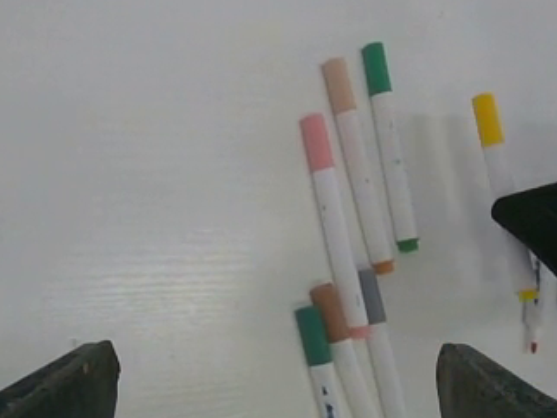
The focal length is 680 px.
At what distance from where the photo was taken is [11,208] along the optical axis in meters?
0.29

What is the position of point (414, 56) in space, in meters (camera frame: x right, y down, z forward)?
(0.083, -0.093, 0.423)

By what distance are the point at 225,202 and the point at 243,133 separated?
38 mm

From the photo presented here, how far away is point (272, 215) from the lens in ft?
1.15

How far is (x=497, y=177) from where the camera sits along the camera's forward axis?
1.358 feet

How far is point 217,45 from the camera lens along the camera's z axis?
13.90 inches

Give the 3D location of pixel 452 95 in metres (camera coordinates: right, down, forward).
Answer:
(0.110, -0.071, 0.434)

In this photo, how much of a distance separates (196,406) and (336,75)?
0.19 m

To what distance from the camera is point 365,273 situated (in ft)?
1.20

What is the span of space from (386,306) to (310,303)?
0.167 ft

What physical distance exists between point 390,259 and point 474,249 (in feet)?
0.25

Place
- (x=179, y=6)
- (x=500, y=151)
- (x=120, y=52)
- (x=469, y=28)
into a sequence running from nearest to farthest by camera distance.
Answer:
(x=120, y=52) < (x=179, y=6) < (x=500, y=151) < (x=469, y=28)

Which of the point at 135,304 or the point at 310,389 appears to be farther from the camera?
the point at 310,389

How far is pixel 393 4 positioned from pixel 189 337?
0.24m

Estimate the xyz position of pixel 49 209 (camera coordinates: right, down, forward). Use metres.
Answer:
(-0.097, 0.001, 0.293)

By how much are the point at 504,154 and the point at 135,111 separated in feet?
0.74

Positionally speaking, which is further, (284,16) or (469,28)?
(469,28)

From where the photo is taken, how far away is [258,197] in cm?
34.7

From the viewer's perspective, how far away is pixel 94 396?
13.3 centimetres

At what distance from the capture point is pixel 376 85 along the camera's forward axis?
0.40 metres

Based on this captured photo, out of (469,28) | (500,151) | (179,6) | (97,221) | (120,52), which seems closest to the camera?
(97,221)

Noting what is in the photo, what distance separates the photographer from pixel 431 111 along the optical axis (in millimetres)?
422

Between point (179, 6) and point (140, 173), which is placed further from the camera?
point (179, 6)
